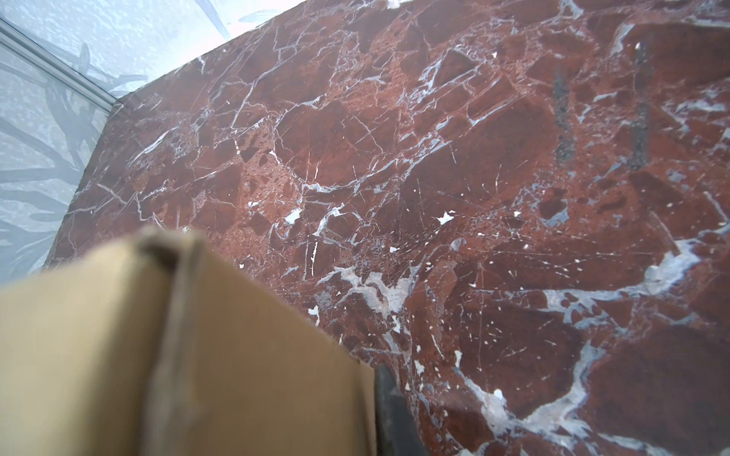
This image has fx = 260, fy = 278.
[request] For the point at (419, 102) and the point at (481, 262), which is farther from the camera?
[reply] Of the point at (419, 102) and the point at (481, 262), the more distant from the viewpoint is the point at (419, 102).
[request] For the point at (338, 362) and the point at (391, 436), which is farther from the camera?
[reply] Of the point at (338, 362) and the point at (391, 436), the more distant from the viewpoint is the point at (338, 362).
[request] For the point at (470, 217) and the point at (221, 47), which is farther from the camera?
[reply] Of the point at (470, 217) and the point at (221, 47), the more distant from the viewpoint is the point at (221, 47).
